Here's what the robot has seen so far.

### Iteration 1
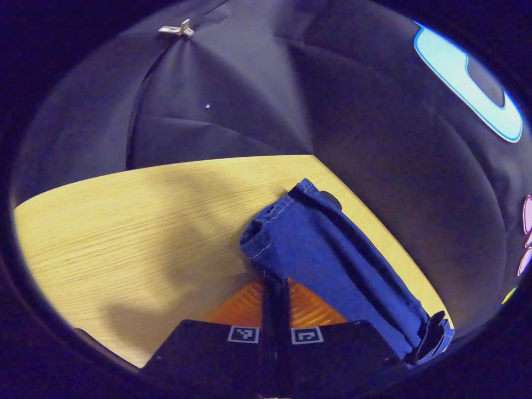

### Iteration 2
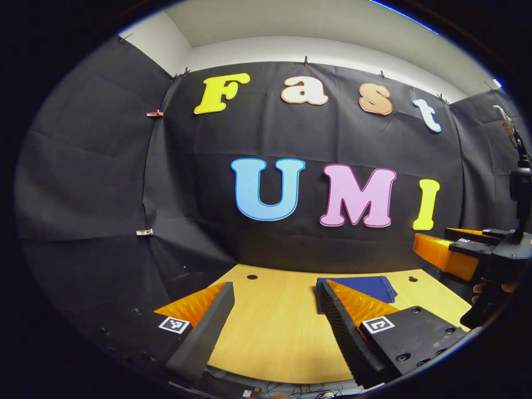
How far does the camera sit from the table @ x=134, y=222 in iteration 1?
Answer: ~0.136 metres
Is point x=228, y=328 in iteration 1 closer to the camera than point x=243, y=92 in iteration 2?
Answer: Yes
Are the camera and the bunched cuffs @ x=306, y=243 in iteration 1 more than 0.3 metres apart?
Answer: No
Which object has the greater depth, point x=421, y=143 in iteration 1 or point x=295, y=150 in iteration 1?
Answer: Point x=295, y=150 in iteration 1
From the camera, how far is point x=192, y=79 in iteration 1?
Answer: ~0.297 metres
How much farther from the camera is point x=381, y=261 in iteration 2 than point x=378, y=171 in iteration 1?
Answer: 0.431 metres
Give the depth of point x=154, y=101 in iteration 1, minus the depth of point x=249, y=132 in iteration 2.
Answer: -0.511 metres
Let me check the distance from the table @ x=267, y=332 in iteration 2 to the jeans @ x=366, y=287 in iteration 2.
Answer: ~0.472 metres
